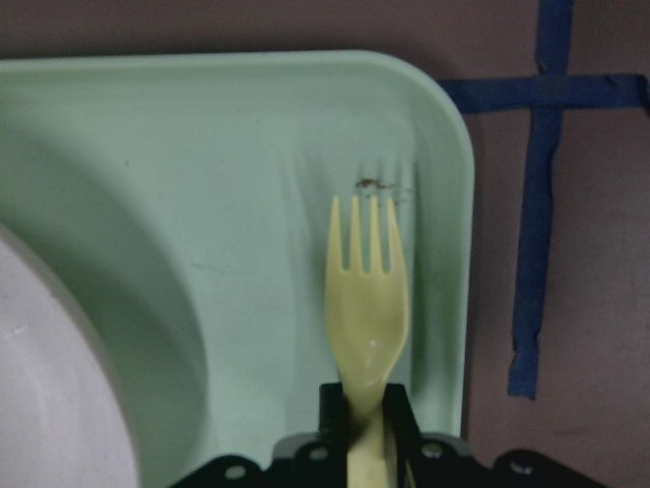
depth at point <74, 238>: 5.9 inches.
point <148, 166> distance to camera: 5.7 inches.
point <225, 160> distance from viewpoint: 5.7 inches.
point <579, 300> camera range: 6.1 inches.
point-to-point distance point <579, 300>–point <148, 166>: 5.7 inches.
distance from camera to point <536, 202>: 6.0 inches.
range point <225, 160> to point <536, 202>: 3.9 inches.
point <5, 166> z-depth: 5.7 inches.
